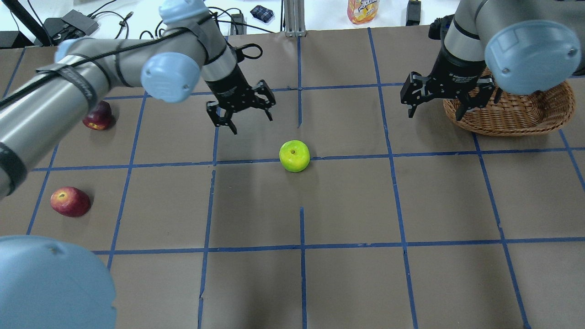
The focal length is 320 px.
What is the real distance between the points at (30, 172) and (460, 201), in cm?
85.7
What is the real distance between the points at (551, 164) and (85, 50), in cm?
106.2
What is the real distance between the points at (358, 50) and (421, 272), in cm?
68.8
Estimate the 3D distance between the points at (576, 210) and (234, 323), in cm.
86.9
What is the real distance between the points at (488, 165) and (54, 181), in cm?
119.5
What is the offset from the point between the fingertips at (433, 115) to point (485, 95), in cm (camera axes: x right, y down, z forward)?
5.5, -2.2, -8.2
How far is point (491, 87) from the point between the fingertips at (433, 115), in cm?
11.8
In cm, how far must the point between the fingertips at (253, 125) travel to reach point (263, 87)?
12.1
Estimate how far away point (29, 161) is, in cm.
36.1
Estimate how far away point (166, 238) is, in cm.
80.9
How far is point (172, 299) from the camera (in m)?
0.75
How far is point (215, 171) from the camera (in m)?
0.88
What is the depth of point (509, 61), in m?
0.33
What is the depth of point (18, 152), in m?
0.35
